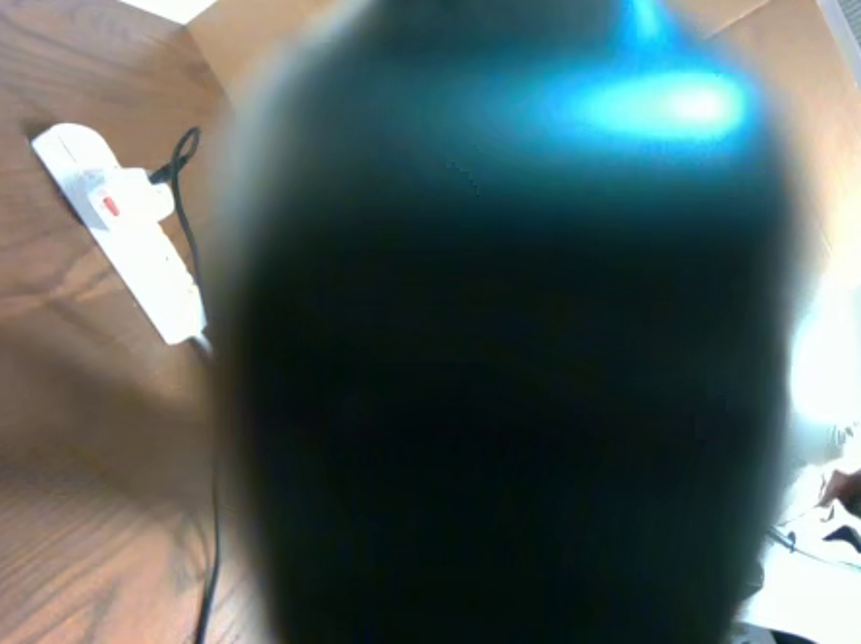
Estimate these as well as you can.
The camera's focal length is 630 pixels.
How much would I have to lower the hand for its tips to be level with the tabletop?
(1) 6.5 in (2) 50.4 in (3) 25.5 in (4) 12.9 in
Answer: (4) 12.9 in
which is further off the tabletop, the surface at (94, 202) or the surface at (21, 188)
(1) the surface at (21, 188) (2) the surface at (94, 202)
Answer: (2) the surface at (94, 202)
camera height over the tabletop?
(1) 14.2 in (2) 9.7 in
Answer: (1) 14.2 in
